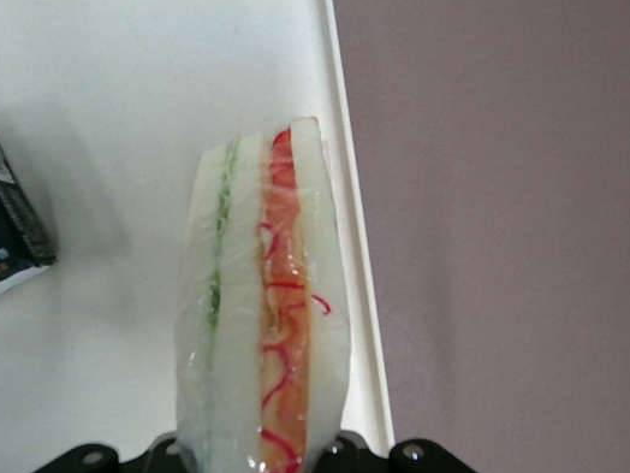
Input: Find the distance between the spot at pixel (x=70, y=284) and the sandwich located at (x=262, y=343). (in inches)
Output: It comes to 5.1 inches.
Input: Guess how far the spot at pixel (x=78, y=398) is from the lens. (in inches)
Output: Roughly 7.9 inches from the viewpoint.
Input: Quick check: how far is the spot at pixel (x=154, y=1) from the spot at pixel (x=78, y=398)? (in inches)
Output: The distance is about 7.1 inches.
